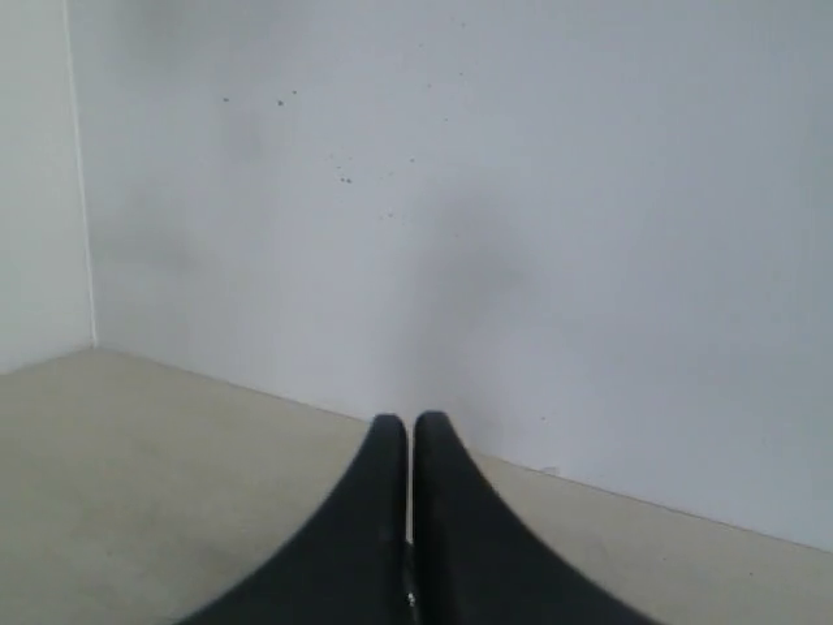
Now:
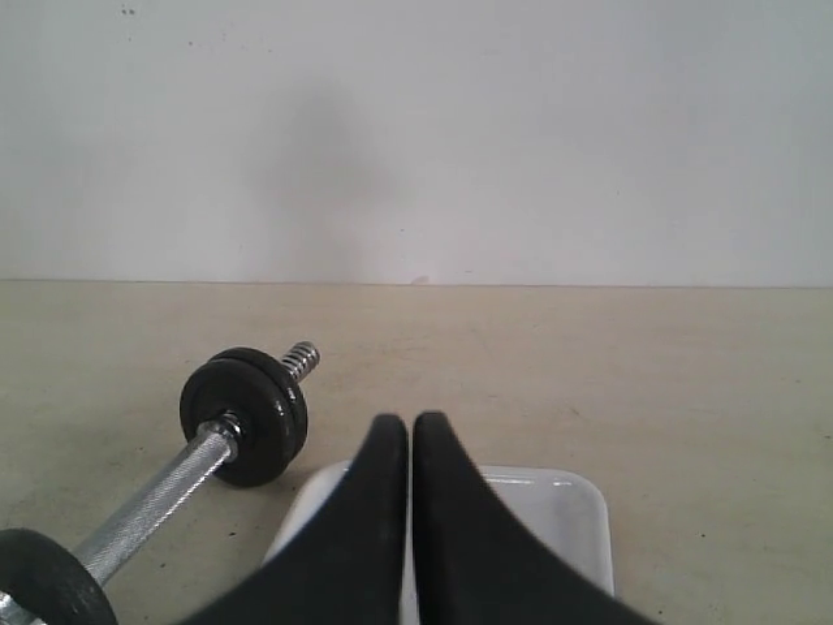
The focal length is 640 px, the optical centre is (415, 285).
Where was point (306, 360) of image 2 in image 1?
hidden
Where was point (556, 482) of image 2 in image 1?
out of view
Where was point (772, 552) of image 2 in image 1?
out of view
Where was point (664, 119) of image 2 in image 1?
out of view
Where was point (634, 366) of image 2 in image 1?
out of view
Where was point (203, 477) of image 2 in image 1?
out of view
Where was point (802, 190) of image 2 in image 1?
out of view
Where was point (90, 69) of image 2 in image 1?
[300, 220]
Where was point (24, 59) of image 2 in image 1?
[249, 201]
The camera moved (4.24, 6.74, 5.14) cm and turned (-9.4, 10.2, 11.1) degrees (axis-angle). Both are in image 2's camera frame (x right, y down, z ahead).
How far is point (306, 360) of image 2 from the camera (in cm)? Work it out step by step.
Match in image 1: hidden, so can't triangulate
Estimated depth ≈ 51.6 cm
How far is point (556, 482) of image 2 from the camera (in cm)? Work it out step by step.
Match in image 1: out of view, so can't triangulate
Estimated depth ≈ 42.0 cm
